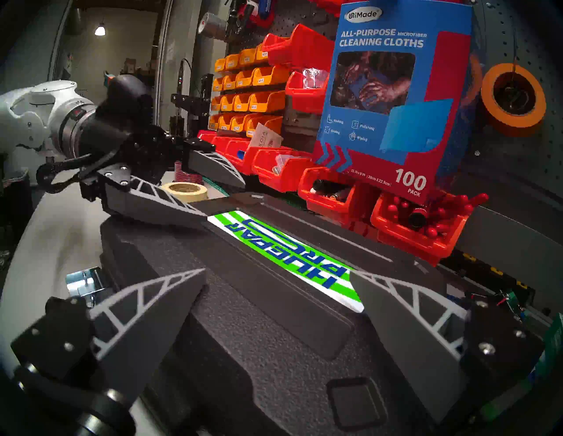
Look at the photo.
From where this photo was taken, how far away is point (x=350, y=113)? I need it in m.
0.277m.

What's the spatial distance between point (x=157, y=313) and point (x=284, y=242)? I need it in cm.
12.0cm.

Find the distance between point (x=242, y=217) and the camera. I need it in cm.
21.6cm.

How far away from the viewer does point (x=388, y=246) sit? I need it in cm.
19.9cm.

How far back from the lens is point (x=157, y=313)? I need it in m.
0.072m.

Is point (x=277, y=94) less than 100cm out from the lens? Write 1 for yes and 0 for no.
1

